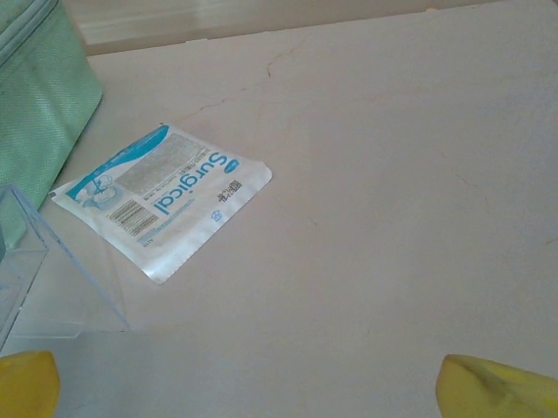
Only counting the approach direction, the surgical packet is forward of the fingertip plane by 15.6 centimeters.
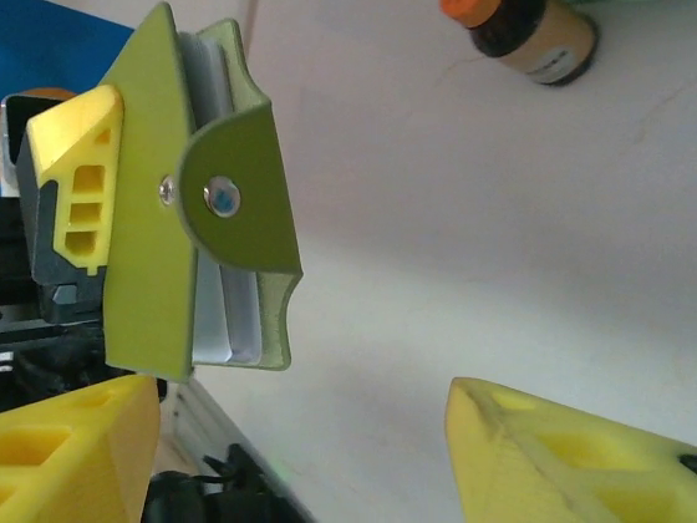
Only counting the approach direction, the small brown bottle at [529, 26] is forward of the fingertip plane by 20.2 centimeters.
